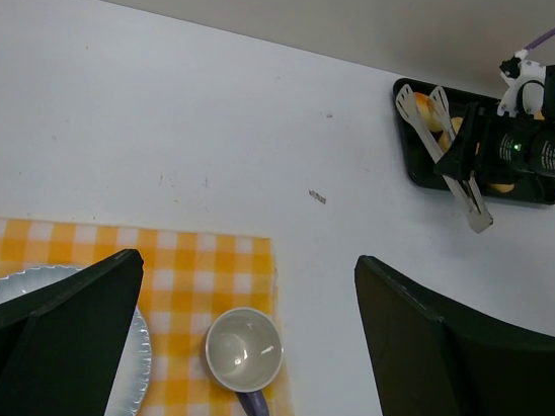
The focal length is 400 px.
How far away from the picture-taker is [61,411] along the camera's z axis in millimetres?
88

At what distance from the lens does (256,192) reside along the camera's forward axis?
1.951 ft

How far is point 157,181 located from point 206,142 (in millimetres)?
101

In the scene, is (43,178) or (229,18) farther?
(229,18)

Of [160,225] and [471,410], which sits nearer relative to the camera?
[471,410]

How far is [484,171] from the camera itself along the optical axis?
0.512 metres

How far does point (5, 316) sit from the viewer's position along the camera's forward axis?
0.261ft

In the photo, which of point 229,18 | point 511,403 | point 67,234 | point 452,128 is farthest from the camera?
point 229,18

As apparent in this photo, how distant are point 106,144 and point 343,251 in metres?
0.376

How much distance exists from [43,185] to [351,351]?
1.518 feet

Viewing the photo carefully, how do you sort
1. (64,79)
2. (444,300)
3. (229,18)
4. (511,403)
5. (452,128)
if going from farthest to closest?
1. (229,18)
2. (452,128)
3. (64,79)
4. (444,300)
5. (511,403)

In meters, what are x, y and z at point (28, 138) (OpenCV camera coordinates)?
(-0.334, -0.094, 0.519)

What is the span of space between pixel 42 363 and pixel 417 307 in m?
0.084

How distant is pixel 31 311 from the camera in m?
0.082

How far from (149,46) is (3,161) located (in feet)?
0.959

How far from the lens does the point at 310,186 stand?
24.84 inches

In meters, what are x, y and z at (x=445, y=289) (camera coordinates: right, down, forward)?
(0.263, 0.129, 0.630)

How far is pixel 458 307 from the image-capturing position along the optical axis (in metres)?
0.095

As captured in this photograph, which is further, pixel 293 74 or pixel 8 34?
pixel 293 74

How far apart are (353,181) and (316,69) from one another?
0.236 meters

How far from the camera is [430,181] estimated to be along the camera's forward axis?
2.283 feet

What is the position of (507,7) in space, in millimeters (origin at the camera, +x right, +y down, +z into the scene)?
(384, -335, 680)

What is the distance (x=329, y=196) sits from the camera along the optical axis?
63.4 cm
